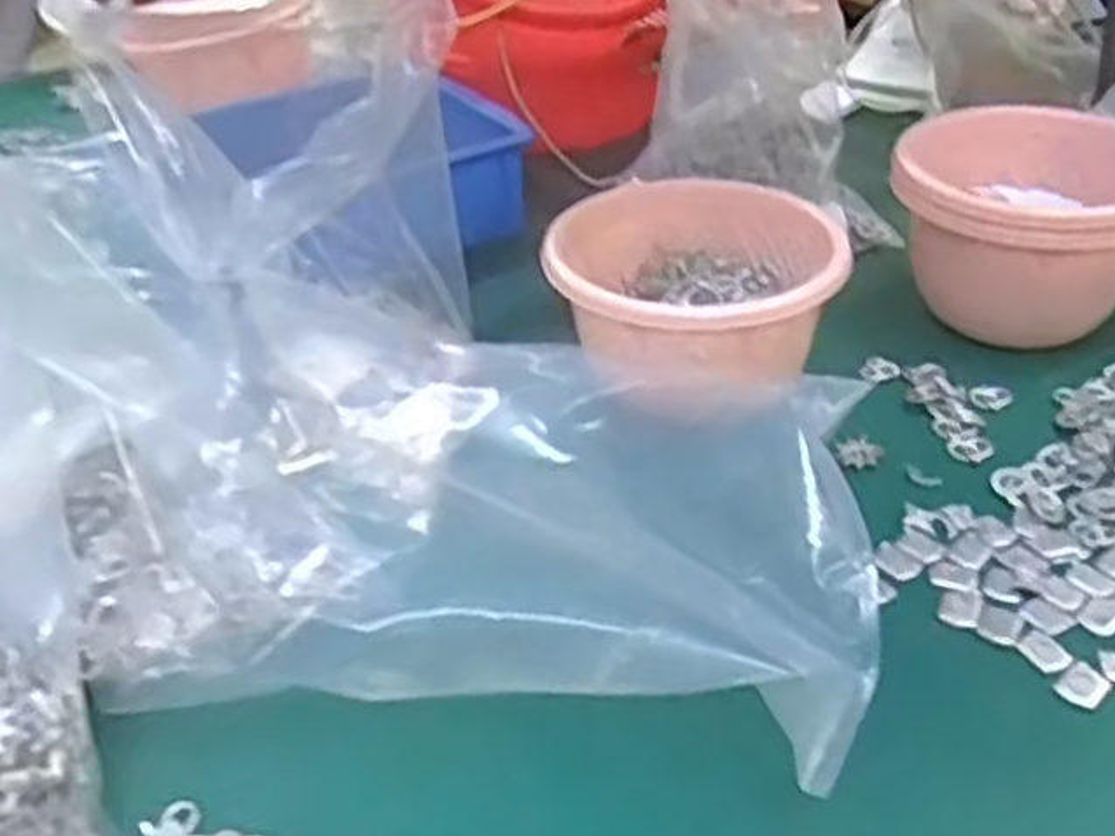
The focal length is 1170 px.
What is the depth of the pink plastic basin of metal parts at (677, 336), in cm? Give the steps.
Endpoints: (541, 266), (854, 266)
True size ≈ 16.1 cm
Size in pixels = 854 - 541 = 313 px
Depth = focal length × true size / size in pixels = 1170 × 16.1 / 313 = 60.2 cm
